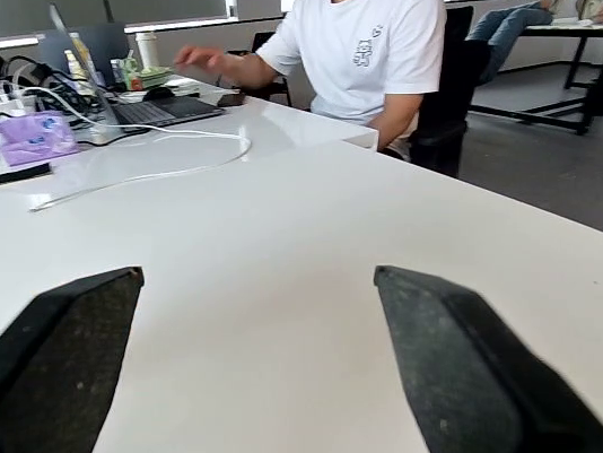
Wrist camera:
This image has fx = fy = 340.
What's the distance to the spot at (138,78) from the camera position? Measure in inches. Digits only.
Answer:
49.3
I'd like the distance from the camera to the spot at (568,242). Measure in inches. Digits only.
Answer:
11.7
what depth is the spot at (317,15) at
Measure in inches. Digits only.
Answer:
38.1
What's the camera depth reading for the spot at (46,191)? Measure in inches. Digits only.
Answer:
17.6
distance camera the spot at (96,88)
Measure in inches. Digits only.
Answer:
27.2
